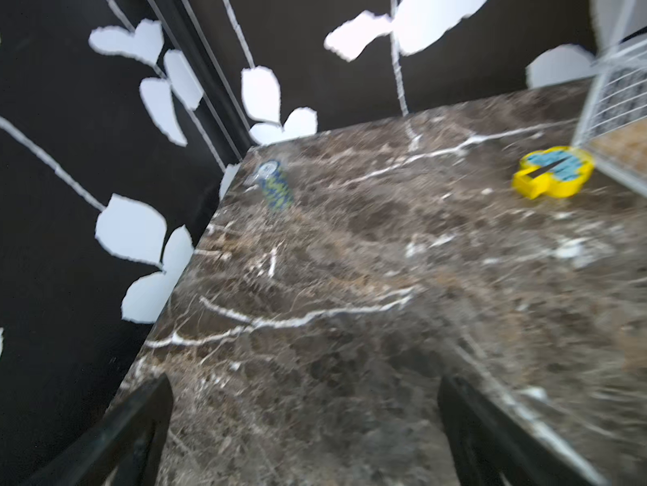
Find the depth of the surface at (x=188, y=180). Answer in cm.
I'd estimate 40.3 centimetres.
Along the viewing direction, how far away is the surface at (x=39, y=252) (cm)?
The depth is 23.8 centimetres.
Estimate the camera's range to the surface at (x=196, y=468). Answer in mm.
The surface at (x=196, y=468) sits about 202 millimetres away.
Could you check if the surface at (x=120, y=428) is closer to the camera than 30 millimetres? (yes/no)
No.
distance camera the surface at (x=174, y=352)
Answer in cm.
It's about 27.1 centimetres away.
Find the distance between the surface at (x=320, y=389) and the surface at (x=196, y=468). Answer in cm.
Just about 10.7 centimetres.
